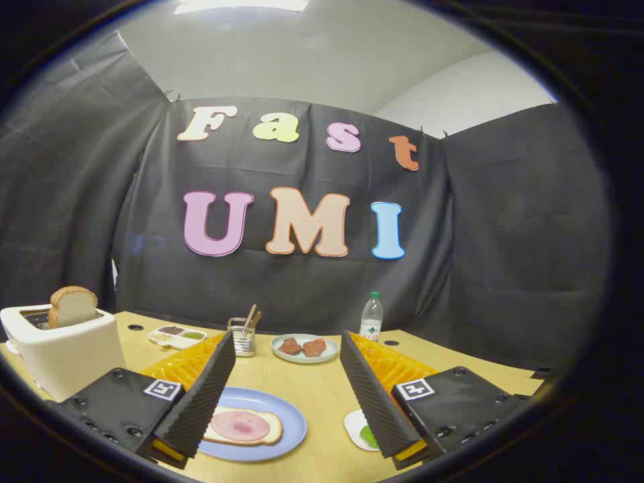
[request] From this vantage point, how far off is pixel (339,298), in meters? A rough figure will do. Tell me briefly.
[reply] Along the camera's viewing axis, pixel (339,298) is 1.01 m out.
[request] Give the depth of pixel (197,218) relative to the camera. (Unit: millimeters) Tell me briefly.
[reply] The z-distance from the camera to pixel (197,218) is 890 mm.
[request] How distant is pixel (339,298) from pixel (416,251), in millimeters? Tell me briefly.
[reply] Between pixel (416,251) and pixel (339,298), the distance is 502 mm.
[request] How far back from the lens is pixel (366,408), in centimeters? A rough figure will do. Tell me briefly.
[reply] Pixel (366,408) is at a depth of 7 cm.
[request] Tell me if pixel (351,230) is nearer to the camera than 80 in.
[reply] yes
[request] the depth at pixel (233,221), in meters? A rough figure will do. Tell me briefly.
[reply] From the lens, pixel (233,221) is about 0.94 m away.
